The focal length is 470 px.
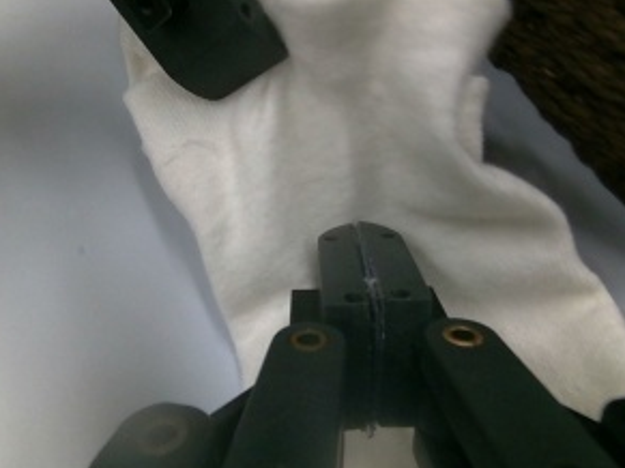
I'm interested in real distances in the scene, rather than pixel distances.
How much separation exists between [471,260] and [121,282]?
90 mm

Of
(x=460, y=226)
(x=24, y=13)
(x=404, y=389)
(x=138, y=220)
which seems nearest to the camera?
(x=404, y=389)

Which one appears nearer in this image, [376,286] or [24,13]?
[376,286]

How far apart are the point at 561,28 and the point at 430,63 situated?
2.26 inches

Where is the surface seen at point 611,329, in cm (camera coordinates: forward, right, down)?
(8.7, 5.6, 1.8)

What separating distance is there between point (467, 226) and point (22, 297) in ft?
0.382

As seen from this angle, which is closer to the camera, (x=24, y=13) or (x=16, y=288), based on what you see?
(x=16, y=288)

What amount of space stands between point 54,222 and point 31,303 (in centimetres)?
2.6

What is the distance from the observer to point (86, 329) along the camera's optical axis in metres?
0.120

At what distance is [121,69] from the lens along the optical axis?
170 mm

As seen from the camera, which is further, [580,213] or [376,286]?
[580,213]

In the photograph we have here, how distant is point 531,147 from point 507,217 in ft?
0.188

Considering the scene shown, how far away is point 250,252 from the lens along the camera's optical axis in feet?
0.324

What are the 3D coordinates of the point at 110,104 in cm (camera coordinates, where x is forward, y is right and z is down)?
(16.1, -7.0, -4.5)

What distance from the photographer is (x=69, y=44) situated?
0.594ft

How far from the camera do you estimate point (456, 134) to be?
87mm

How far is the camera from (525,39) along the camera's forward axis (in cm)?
13.2

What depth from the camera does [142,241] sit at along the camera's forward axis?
13.2cm

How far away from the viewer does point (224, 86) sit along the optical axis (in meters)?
0.096

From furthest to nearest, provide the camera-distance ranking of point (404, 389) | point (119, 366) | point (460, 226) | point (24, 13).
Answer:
1. point (24, 13)
2. point (119, 366)
3. point (460, 226)
4. point (404, 389)

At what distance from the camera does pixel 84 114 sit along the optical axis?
160 mm

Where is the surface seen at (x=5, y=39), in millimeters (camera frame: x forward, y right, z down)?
(187, -123, -78)
